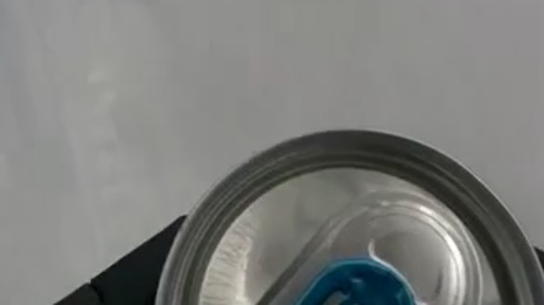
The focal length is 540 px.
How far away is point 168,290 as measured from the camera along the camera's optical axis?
0.075m

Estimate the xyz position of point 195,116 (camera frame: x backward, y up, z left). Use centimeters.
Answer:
(-23.5, 1.6, 3.3)

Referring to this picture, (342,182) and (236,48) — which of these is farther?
(236,48)

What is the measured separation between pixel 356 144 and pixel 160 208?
0.152 m

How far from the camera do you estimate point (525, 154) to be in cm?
23.1

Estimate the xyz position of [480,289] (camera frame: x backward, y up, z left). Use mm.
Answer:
(-79, -20, -31)

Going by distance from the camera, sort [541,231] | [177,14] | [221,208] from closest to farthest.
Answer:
[221,208] < [541,231] < [177,14]

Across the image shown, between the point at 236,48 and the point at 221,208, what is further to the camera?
the point at 236,48

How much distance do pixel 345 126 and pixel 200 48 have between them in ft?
0.245

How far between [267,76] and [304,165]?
0.520ft

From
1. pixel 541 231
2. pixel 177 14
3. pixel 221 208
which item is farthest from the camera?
pixel 177 14

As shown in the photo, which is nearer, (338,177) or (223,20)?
(338,177)

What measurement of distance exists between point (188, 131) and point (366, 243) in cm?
16.0

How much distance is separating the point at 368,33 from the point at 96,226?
0.147m

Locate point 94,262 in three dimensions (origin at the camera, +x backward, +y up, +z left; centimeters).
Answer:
(-21.8, -4.5, 7.2)

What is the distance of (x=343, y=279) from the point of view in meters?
0.079

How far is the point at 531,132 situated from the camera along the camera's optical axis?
0.233m

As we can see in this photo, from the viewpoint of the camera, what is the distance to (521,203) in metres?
0.225

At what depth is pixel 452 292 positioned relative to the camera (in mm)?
79

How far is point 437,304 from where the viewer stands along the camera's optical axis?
7.9 centimetres

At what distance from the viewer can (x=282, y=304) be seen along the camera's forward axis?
8.0 cm

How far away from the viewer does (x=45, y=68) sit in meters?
0.241

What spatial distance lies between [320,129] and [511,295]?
16.1cm
